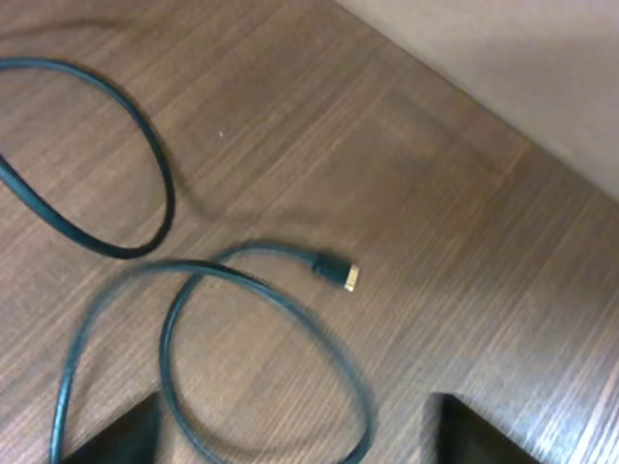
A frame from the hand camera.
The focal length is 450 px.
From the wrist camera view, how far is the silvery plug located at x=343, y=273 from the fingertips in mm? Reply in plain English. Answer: Approximately 182 mm.
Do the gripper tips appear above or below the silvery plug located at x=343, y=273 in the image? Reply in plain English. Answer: In the image, the gripper tips are below the silvery plug located at x=343, y=273.
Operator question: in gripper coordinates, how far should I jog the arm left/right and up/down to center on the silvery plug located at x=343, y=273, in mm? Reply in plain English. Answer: The gripper should go 22 mm to the right and 56 mm down.
